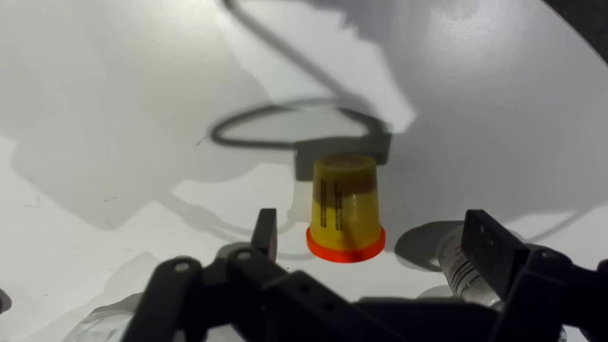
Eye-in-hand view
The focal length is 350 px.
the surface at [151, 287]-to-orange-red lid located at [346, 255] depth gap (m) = 0.106
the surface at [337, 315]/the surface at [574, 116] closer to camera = surface at [337, 315]
